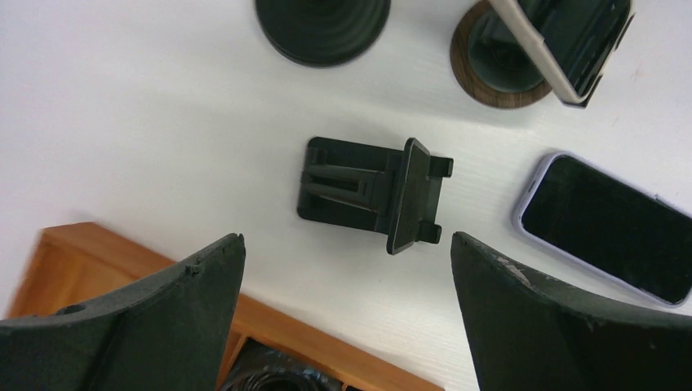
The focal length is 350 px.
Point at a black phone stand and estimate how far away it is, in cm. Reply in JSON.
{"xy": [370, 186], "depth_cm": 22.1}
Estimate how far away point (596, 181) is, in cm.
27.8
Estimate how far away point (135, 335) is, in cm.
7.3
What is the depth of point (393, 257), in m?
0.299
